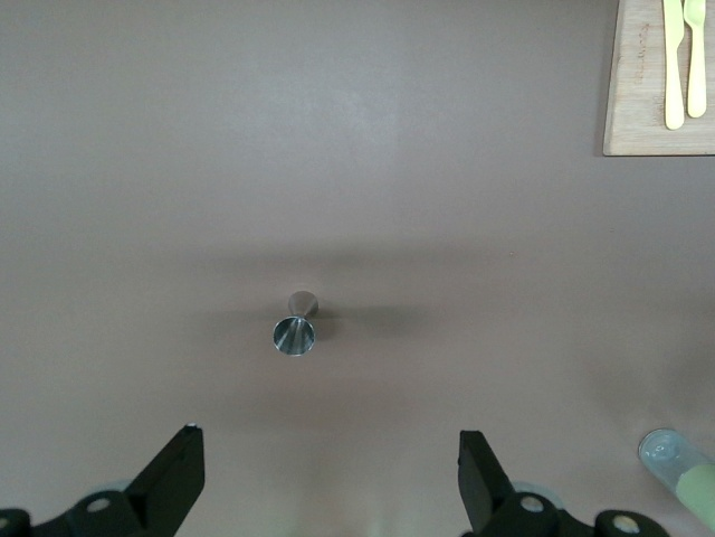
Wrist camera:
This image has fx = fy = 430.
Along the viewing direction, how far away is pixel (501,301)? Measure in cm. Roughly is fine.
It's roughly 61 centimeters from the lens.
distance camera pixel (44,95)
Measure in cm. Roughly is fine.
I'd say 52 centimeters.
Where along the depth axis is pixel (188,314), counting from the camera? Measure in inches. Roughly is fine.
24 inches.
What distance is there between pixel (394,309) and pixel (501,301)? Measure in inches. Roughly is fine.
About 6 inches, straight-line.
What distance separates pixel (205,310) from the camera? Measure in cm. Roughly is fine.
Looks like 60 centimeters.
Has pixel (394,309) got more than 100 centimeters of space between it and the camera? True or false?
False
